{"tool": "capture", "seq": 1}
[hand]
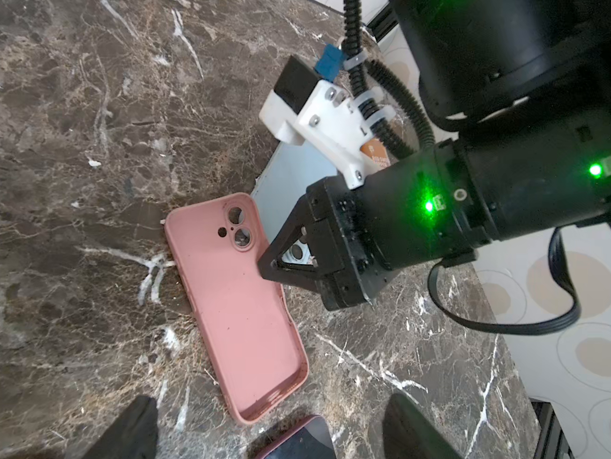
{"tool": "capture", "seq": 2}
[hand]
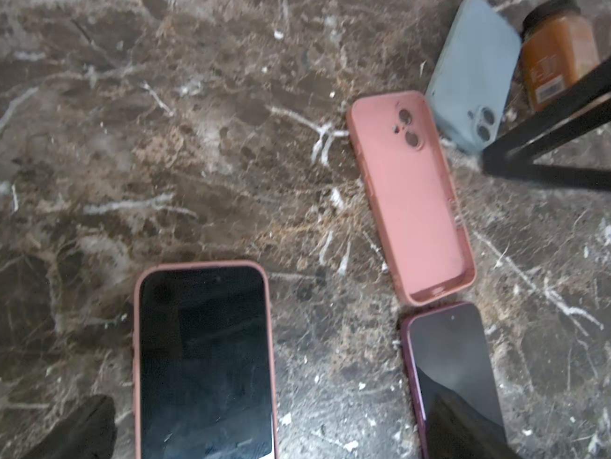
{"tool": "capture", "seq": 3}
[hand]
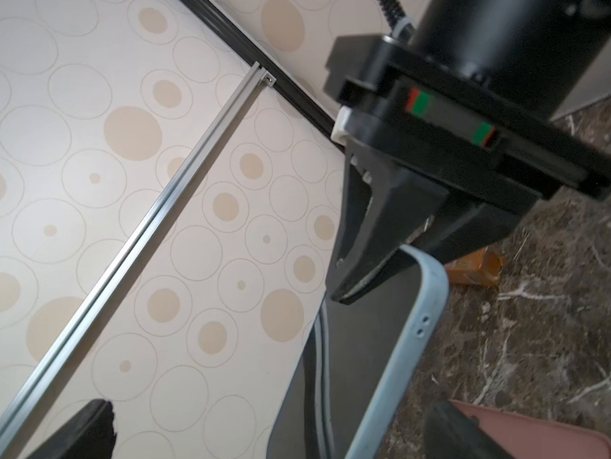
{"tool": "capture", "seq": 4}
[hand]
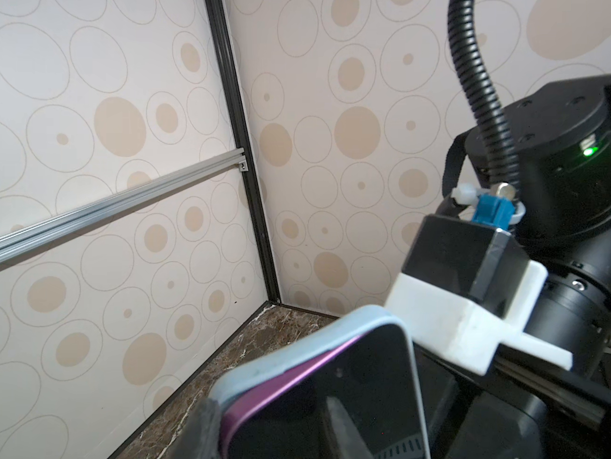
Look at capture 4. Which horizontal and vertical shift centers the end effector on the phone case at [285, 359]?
0.006m to the right, 0.015m up

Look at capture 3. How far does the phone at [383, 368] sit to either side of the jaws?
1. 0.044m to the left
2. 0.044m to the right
2

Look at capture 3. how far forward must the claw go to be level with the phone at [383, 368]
0.022m

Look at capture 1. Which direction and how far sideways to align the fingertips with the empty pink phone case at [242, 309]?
0.018m to the left

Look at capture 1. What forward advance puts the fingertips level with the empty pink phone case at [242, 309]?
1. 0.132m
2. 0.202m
1

